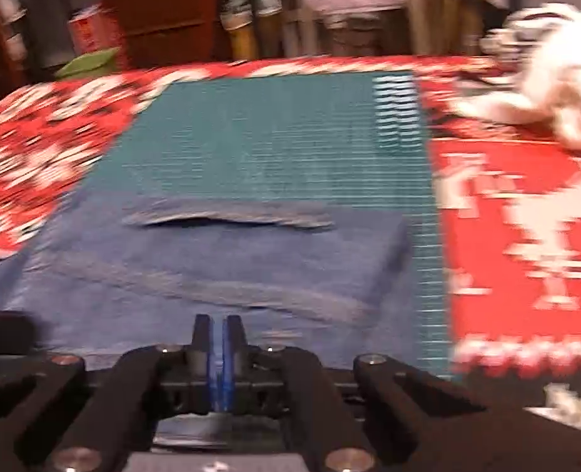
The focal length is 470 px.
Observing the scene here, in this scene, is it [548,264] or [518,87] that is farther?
[518,87]

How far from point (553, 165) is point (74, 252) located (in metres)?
0.354

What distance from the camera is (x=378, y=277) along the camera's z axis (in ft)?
0.748

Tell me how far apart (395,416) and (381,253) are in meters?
0.169

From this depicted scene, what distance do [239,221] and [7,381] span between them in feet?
0.637

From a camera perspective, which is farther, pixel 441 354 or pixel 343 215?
pixel 343 215

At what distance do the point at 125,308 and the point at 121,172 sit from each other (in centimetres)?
19.9

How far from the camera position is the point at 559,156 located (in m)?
0.334

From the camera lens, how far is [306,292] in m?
0.218

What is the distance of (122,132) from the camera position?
0.454 m

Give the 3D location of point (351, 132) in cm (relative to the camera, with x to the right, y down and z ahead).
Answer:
(5.4, -8.8, 39.4)

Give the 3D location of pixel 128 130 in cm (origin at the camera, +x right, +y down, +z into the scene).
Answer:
(-16.8, -11.1, 45.7)

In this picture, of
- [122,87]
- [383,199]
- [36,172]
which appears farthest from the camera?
[122,87]

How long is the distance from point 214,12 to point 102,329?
1.660 metres

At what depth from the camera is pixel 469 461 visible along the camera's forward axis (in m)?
0.055

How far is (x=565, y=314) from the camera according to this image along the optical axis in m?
0.223

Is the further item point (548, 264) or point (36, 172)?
point (36, 172)

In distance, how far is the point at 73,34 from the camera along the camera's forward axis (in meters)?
1.927

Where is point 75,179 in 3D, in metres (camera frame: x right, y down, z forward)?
(-0.198, -0.052, 0.395)

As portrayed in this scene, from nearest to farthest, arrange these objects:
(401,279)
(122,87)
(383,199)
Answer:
(401,279) → (383,199) → (122,87)

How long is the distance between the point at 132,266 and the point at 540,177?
29.5 centimetres

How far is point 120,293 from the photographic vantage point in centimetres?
23.2

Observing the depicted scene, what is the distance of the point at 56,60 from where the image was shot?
216.7 cm
